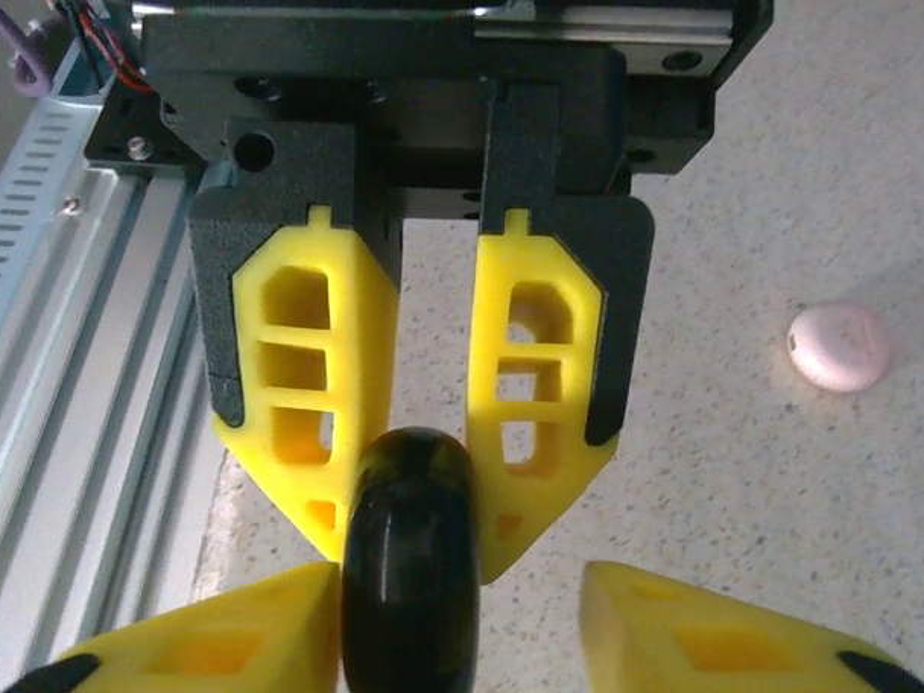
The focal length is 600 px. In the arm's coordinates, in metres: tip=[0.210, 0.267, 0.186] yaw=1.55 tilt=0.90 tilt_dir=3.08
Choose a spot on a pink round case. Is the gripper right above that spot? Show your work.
Pink round case: at (839, 347)
Going straight down, the gripper lands at: (462, 591)
Offset right in the picture ≈ 0.198 m
Offset up in the picture ≈ 0.127 m
Picture right, in the arm's axes = (cos(yaw), sin(yaw)) = (cos(1.55), sin(1.55)) = (0.021, 1.000)
Picture up, in the arm's axes = (-sin(yaw), cos(yaw)) = (-1.000, 0.021)
Move = offset right × picture right + offset up × picture up = 0.198 × (0.021, 1.000) + 0.127 × (-1.000, 0.021) = (-0.123, 0.201) m
Target = tip + move = (0.210, 0.267) + (-0.123, 0.201) = (0.087, 0.468) m
Length of the move = √((-0.123)² + 0.201²) = 0.236 m
Lined up (within 0.02 m)? 0.236 ≥ 0.02, so no
